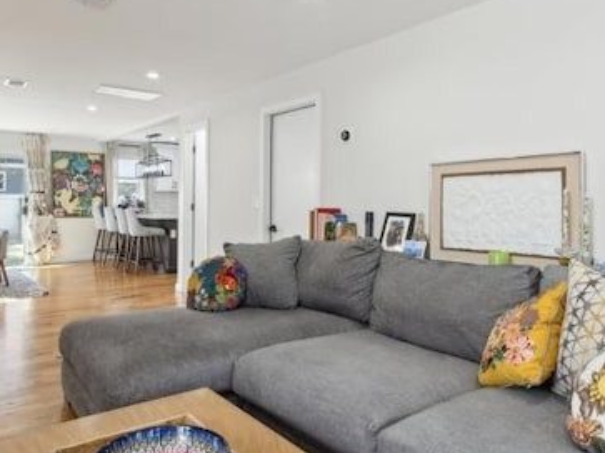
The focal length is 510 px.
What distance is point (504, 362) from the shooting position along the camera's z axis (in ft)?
5.90

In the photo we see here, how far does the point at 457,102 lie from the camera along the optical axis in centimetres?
302

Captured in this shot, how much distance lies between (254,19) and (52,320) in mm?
3507

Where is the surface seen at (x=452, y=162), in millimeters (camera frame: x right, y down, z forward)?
(918, -396, 3054)

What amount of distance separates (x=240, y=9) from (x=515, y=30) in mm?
1617

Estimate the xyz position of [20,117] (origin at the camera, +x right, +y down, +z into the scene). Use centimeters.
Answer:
(-401, -157, 731)

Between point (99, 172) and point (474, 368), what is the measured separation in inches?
360

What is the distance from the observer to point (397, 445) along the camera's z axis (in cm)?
154

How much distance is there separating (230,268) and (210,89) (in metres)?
2.77

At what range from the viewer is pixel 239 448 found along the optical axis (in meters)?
1.44

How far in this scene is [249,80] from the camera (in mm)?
4833

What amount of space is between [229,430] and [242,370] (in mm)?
772

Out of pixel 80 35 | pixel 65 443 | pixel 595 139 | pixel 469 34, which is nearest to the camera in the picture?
pixel 65 443

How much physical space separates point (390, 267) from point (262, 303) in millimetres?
840

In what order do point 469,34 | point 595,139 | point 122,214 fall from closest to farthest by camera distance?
point 595,139 → point 469,34 → point 122,214

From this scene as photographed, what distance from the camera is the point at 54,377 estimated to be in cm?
343

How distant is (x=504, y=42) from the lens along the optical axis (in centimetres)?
275

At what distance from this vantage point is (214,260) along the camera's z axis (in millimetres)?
3110

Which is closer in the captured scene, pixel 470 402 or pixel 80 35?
pixel 470 402

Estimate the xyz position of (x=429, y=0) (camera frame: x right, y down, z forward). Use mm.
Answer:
(740, -1319, 2867)

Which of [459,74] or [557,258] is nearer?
[557,258]

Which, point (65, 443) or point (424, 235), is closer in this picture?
point (65, 443)

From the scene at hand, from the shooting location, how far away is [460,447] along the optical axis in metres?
1.42
